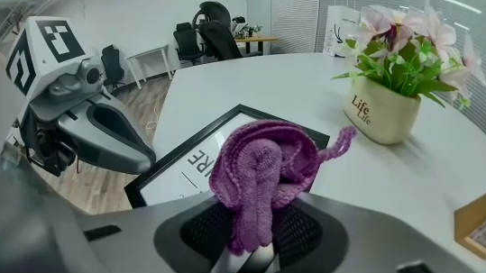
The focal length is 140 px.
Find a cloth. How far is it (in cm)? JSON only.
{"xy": [265, 168], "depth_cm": 8.0}
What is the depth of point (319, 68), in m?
0.466
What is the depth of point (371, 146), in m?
0.164
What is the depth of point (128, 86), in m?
2.778
